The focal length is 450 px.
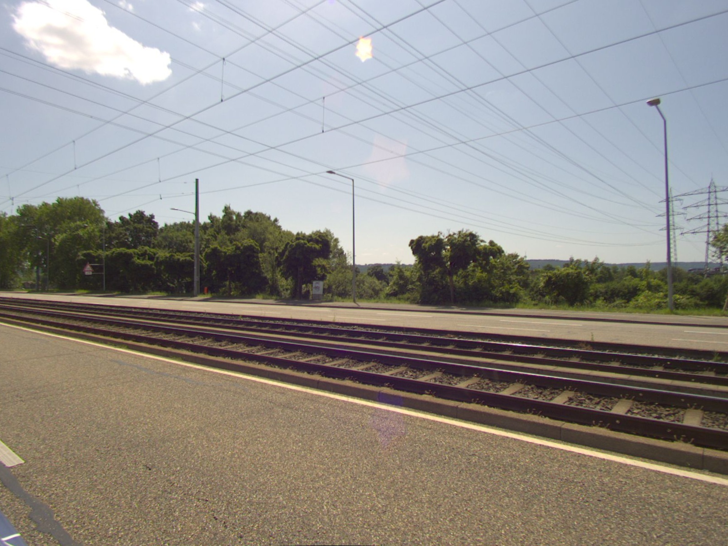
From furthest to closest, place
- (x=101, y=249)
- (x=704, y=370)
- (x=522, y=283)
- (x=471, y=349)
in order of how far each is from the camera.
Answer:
(x=101, y=249)
(x=522, y=283)
(x=471, y=349)
(x=704, y=370)

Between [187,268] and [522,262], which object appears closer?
[522,262]

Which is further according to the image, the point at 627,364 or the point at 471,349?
the point at 471,349

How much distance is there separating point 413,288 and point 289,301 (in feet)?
34.5

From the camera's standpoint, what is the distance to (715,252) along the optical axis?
20026 mm

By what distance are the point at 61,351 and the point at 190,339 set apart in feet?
10.3

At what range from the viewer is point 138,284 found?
5442 centimetres

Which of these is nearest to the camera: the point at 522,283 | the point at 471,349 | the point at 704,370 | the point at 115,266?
the point at 704,370

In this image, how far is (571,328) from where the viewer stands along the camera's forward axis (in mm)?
14883

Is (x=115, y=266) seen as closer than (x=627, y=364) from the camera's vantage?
No

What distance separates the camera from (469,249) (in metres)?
25.3

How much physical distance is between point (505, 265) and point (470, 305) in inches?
178

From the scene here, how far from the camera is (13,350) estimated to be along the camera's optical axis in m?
9.36

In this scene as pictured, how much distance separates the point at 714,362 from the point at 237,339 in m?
9.56

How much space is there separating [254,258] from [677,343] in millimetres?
33260

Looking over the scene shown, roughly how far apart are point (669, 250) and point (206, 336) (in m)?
19.8

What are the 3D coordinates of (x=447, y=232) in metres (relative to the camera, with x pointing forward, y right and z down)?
(26.69, 4.78, -2.28)

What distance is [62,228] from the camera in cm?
7328

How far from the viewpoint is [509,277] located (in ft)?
98.0

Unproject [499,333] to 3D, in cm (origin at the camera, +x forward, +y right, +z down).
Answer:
(1298, 378, 164)

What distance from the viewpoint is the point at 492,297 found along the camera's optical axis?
26546mm

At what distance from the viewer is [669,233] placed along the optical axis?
68.2 ft

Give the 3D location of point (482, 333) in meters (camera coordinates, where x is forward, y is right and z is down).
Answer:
(12.78, 3.25, 1.62)
